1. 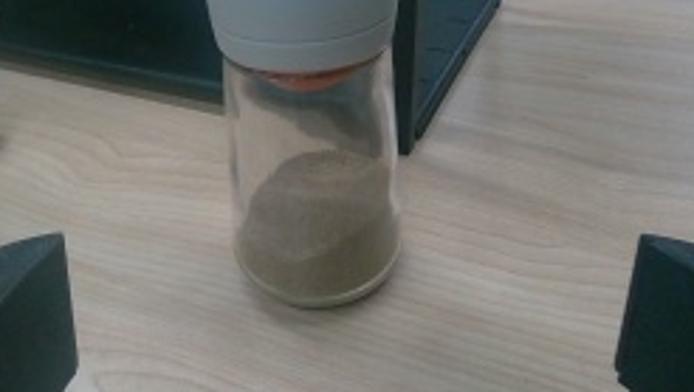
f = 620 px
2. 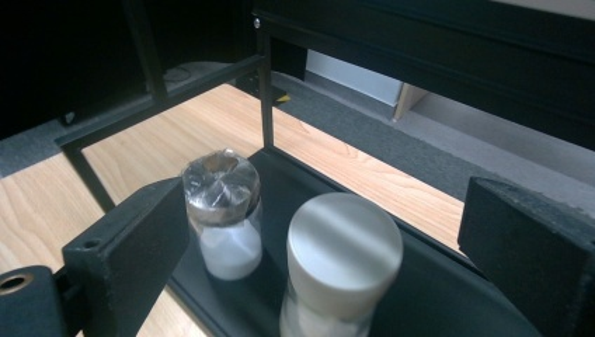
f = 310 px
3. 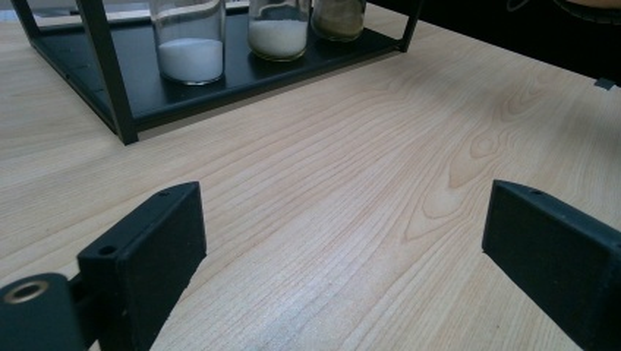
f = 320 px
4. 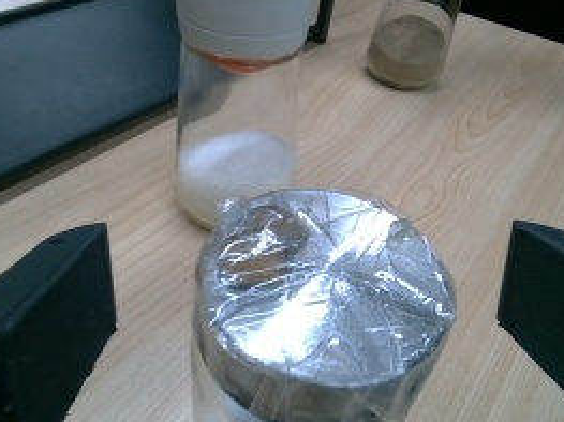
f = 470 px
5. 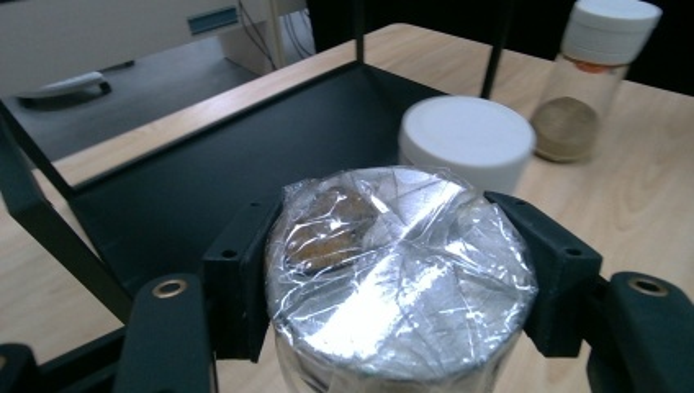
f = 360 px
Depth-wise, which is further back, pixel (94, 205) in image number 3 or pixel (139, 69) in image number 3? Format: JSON {"value": "pixel (139, 69) in image number 3"}
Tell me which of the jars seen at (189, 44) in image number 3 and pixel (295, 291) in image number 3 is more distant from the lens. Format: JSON {"value": "jars seen at (189, 44) in image number 3"}
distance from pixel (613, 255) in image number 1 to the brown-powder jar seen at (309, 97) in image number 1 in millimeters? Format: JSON {"value_mm": 152}
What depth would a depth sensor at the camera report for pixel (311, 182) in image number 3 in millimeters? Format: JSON {"value_mm": 216}
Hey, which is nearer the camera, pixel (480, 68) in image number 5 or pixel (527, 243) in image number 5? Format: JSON {"value": "pixel (527, 243) in image number 5"}
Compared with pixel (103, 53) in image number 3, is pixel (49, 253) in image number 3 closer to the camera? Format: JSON {"value": true}
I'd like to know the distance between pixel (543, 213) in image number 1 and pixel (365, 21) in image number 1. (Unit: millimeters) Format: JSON {"value_mm": 153}
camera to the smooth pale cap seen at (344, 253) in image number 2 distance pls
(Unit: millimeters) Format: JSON {"value_mm": 136}
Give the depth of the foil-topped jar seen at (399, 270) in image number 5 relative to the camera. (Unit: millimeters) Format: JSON {"value_mm": 71}
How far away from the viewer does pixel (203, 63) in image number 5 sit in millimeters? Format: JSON {"value_mm": 2187}
